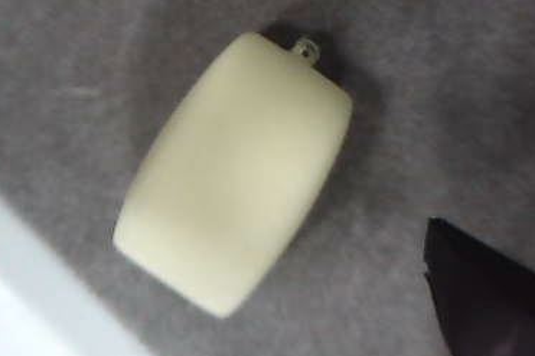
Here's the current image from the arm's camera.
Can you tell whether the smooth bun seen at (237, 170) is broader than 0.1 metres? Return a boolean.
false
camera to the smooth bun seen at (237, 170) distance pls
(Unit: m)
0.14
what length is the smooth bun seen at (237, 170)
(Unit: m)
0.07
